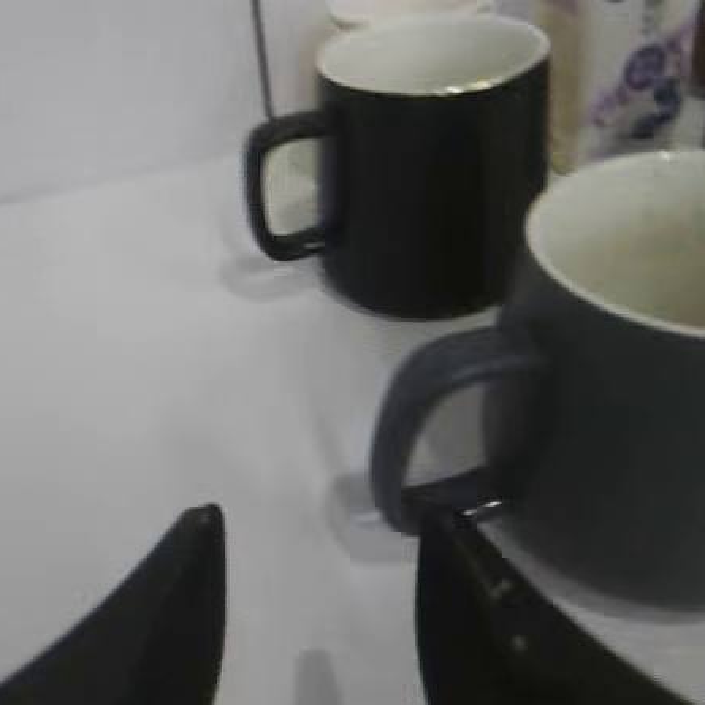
Keeping the gray cup visible while masking the black mug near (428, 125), from which side of the image should a card slide in: right or left? left
Tap the gray cup on its left side, camera view. Does the gray cup end up farther or closer, relative to the black mug? farther
If this photo were converted to a disparity image with closer points shown lighter, which would be darker, the gray cup or the black mug? the black mug
If a cord tied at the lens exactly reached the black mug, would it be too short for the gray cup? no
